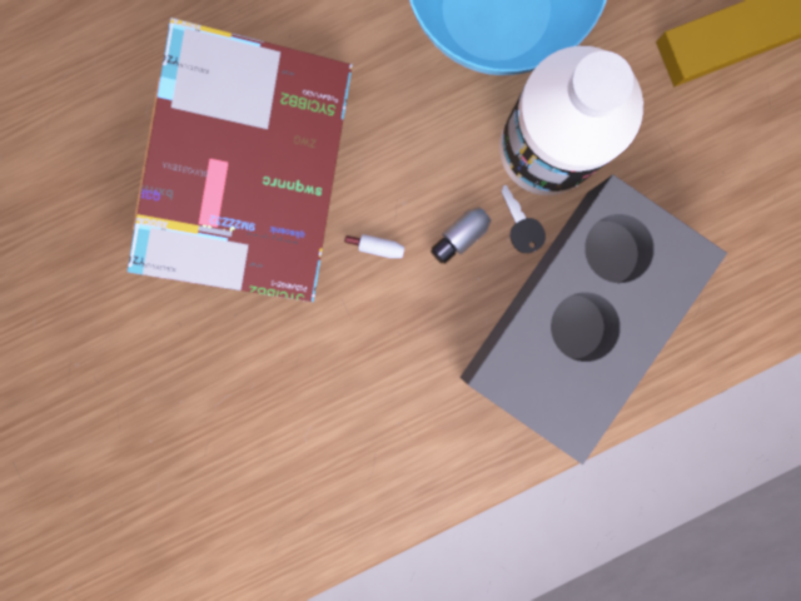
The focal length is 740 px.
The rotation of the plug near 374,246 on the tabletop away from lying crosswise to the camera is 13 degrees.
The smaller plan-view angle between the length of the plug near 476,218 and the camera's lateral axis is 42 degrees.
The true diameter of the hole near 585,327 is 4.2 centimeters.
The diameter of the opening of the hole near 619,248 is 4.2 centimeters.
